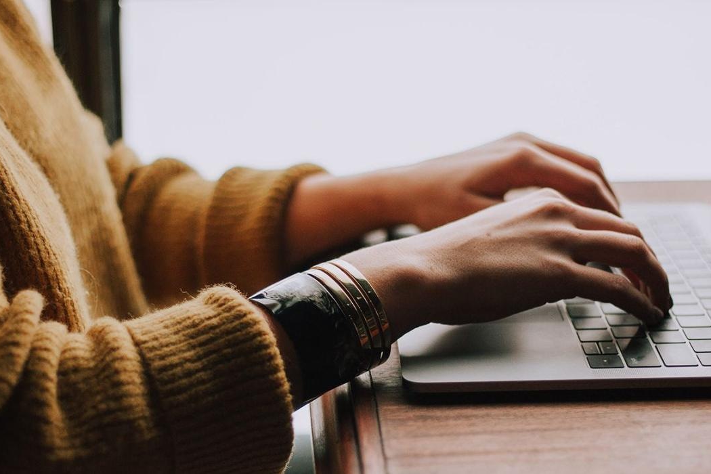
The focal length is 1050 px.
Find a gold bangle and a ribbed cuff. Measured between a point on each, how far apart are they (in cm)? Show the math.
Gold bangle: at (358, 313), depth ≈ 61.0 cm
Ribbed cuff: at (250, 225), depth ≈ 83.0 cm
Gap in the image plane ≈ 9.8 cm
Depth gap = 83.0 − 61.0 = 22.0 cm
Straight-line distance = √(gap in the image plane² + depth gap²) = √(9.8² + 22.0²) = 24.1 cm
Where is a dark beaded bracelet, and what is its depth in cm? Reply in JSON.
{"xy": [319, 333], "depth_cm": 60.2}
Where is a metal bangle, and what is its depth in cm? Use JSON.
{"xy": [365, 309], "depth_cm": 61.4}
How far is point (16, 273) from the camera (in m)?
0.615
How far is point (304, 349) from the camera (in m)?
0.598
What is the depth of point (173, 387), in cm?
56.2
